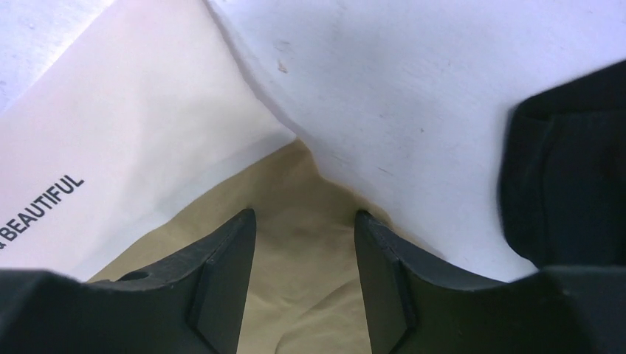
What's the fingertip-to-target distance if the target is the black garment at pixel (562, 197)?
Approx. 121 millimetres.
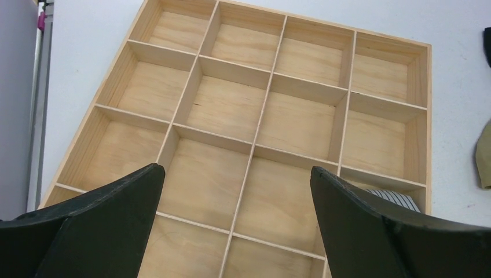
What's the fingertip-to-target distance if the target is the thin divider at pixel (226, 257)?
Approx. 167 millimetres.
